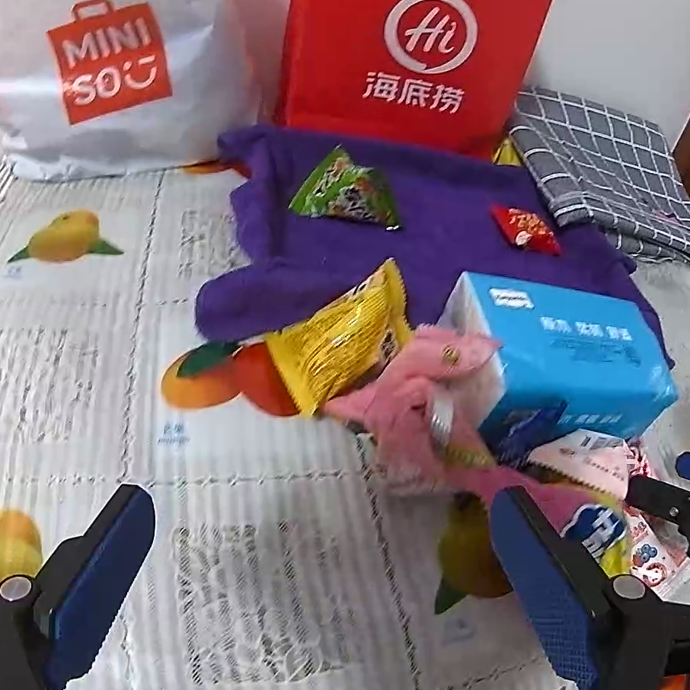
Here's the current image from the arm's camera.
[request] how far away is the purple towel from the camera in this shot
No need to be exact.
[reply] 40 cm
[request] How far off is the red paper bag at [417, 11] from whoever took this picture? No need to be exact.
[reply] 31 cm
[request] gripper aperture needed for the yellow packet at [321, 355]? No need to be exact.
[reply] 4 cm
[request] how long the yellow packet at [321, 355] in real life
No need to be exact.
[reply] 8 cm
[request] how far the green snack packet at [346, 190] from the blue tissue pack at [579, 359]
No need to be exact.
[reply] 20 cm
